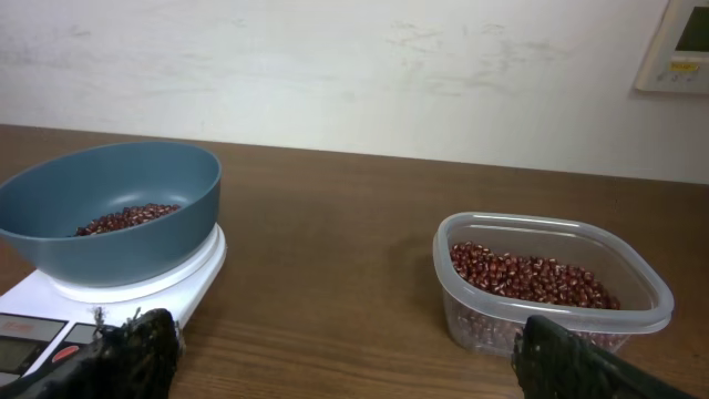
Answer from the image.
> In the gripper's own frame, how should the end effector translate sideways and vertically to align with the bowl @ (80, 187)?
Aligning the claw with the bowl @ (80, 187) in the end effector's frame takes 263 mm left and 62 mm down.
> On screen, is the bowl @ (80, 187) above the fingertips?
Yes.
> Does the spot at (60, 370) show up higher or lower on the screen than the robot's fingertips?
The spot at (60, 370) is lower in the photo.
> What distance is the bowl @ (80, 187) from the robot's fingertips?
The distance from the fingertips to the bowl @ (80, 187) is 363 mm.
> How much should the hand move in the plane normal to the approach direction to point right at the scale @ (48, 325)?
In the end effector's frame, pointing the fingers straight at the scale @ (48, 325) calls for a shift of 229 mm left and 127 mm down.
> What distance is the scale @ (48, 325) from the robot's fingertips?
The distance from the fingertips to the scale @ (48, 325) is 293 mm.
